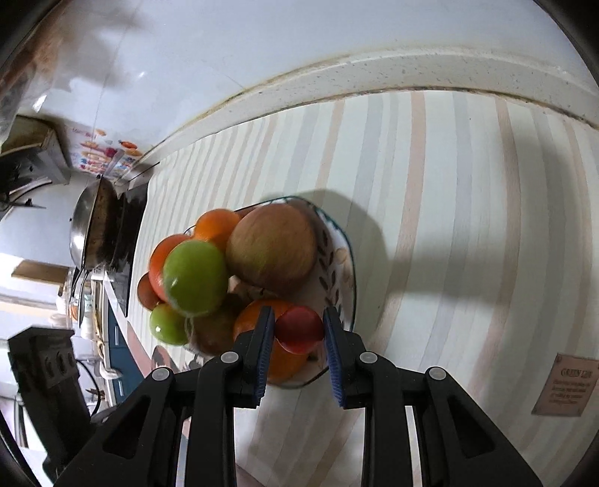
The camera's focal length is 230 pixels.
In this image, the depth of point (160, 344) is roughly 35.7 centimetres.
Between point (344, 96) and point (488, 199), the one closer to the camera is point (488, 199).
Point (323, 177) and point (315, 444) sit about 24.9 centimetres from each other.
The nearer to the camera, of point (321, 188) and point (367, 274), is point (367, 274).
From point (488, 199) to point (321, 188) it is 14.2 centimetres.
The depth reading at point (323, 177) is 20.2 centimetres.
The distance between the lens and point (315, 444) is 16.0 centimetres.
